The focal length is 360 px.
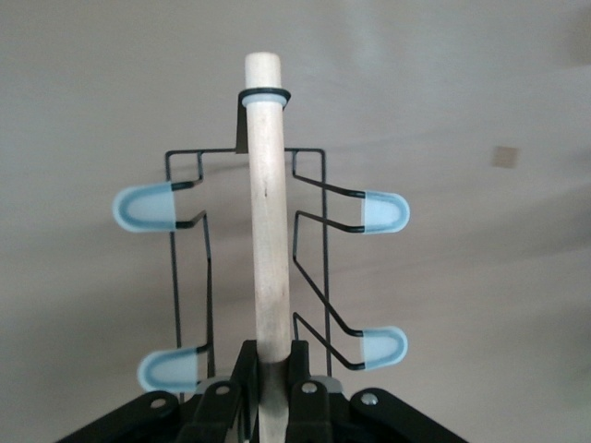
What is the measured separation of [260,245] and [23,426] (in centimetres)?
48.8

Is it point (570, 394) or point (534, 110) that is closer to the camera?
point (534, 110)

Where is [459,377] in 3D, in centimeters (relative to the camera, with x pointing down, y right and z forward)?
(20.2, 21.3, 47.1)

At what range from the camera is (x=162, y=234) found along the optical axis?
1.283 ft

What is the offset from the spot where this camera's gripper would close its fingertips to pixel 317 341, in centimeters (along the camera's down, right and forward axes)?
(7.9, 3.3, 27.3)

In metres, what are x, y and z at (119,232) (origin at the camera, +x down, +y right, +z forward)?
(0.007, -0.194, 0.387)

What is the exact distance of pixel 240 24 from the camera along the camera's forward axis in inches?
13.87

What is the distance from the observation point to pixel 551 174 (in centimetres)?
41.8

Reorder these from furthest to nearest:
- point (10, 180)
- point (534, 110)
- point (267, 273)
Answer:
1. point (534, 110)
2. point (10, 180)
3. point (267, 273)

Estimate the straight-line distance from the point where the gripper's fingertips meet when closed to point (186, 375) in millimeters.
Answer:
40

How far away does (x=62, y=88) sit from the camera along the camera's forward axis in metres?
0.350

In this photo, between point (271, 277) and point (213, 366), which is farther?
point (213, 366)

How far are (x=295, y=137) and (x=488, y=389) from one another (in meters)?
0.421

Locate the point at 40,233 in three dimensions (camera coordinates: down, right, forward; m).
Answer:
(0.008, -0.276, 0.379)

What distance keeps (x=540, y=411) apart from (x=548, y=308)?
15.7 cm

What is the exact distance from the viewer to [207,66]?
358 millimetres

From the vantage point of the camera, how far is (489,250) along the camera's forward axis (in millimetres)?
432

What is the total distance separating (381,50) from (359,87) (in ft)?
0.141

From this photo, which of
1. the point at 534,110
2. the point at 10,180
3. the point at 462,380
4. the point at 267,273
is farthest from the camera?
the point at 462,380

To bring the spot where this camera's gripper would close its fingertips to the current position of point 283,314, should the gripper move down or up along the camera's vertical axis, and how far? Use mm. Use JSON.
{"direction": "up", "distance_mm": 28}

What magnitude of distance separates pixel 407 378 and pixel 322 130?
1.092 feet

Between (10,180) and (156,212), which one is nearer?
(156,212)

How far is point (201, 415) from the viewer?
100 mm

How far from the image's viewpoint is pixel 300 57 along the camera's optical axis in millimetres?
364

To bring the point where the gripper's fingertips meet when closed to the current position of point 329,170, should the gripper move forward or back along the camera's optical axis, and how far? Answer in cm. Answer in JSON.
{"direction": "forward", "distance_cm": 22.8}

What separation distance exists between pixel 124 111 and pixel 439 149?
0.337 meters

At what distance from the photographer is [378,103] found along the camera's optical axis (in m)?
0.381
